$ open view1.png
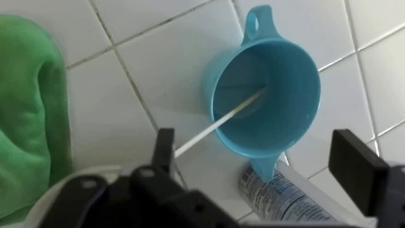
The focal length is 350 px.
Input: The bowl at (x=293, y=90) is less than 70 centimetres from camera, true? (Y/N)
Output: Y
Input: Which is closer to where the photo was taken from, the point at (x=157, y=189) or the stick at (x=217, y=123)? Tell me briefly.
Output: I'd say the point at (x=157, y=189).
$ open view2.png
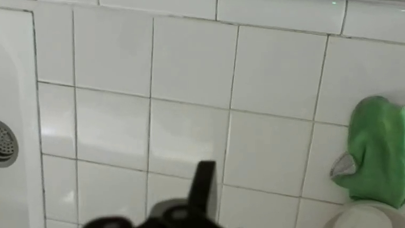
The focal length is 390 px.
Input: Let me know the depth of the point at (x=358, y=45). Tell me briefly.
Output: It's roughly 45.8 centimetres from the lens.
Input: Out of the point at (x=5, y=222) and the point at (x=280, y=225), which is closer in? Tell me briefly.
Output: The point at (x=280, y=225), I think.
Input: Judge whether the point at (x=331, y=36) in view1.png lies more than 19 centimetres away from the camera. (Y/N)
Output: Y
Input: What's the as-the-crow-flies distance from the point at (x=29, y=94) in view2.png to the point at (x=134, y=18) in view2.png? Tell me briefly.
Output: Roughly 20.0 centimetres in a straight line.
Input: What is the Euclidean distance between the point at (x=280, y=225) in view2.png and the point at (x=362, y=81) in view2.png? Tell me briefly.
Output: They're about 23.4 centimetres apart.
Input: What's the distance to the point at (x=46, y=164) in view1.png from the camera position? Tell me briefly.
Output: Depth: 27.2 centimetres.
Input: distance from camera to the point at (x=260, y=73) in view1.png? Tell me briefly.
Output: I'd estimate 33.0 centimetres.
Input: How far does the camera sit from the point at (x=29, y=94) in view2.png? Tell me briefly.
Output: Roughly 59.7 centimetres.
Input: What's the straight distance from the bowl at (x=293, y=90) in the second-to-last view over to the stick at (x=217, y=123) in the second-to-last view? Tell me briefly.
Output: Close to 7.6 centimetres.
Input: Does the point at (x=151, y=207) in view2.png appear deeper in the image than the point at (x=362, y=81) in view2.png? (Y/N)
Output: Y
